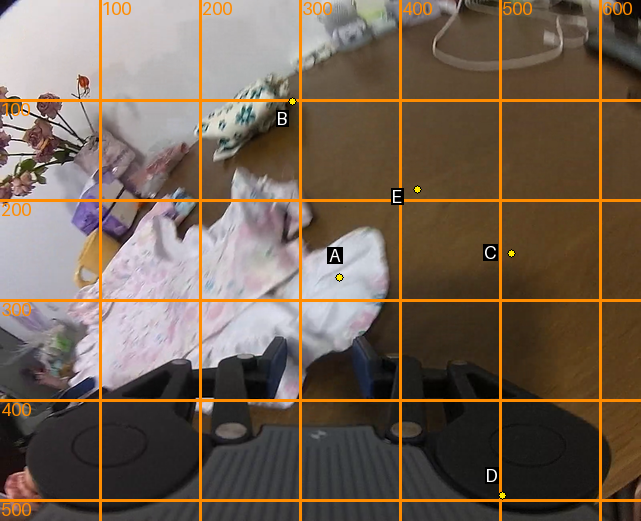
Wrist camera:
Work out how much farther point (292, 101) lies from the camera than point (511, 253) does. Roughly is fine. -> 31 centimetres
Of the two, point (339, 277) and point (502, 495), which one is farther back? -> point (339, 277)
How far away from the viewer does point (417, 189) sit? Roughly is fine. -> 22 centimetres
